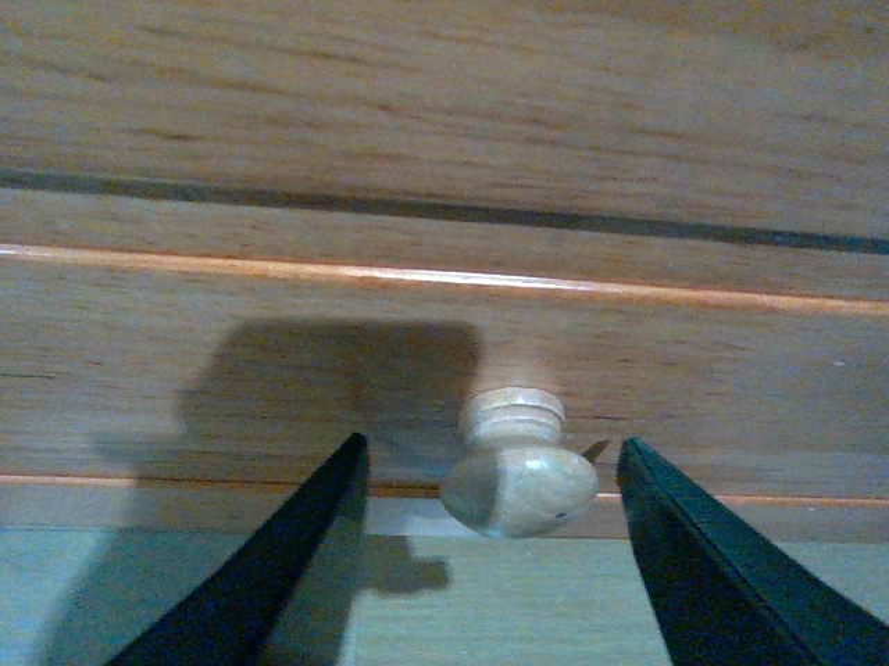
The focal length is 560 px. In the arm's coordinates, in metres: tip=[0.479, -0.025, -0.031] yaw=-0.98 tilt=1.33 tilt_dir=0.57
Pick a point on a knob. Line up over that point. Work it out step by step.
Knob: at (517, 479)
Going straight down, the gripper lands at: (492, 457)
Offset right in the image ≈ 0.001 m
Offset up in the image ≈ -0.013 m
Image right, in the arm's axes = (cos(yaw), sin(yaw)) = (cos(-0.98), sin(-0.98)) = (0.557, -0.830)
Image up, in the arm's axes = (-sin(yaw), cos(yaw)) = (0.830, 0.557)
Move = offset right · image right + offset up · image up = 0.001 · (0.557, -0.830) + (-0.013) · (0.830, 0.557) = (-0.010, -0.008) m
Target = tip + move = (0.479, -0.025) + (-0.010, -0.008) = (0.469, -0.033) m
Distance to move = √((-0.010)² + (-0.008)²) = 0.013 m
Lined up before moving (within 0.02 m)? 0.013 < 0.02, so yes
